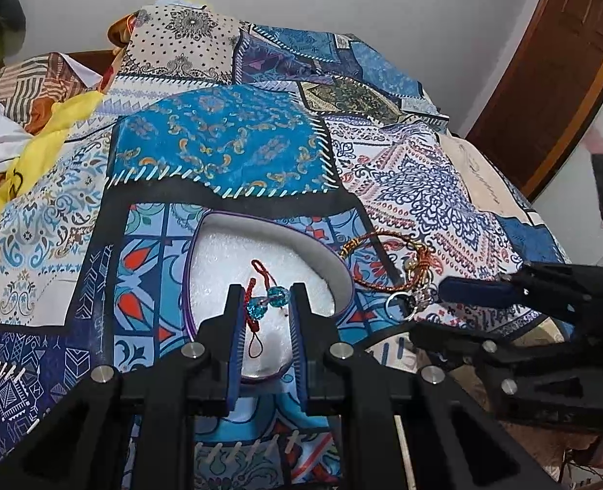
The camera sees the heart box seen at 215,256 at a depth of 172 mm.
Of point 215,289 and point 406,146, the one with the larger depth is point 406,146.
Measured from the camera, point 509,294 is 148 mm away.
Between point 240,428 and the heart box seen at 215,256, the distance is 101 mm.
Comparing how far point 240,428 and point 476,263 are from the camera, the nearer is point 240,428.
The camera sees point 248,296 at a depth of 162 mm.
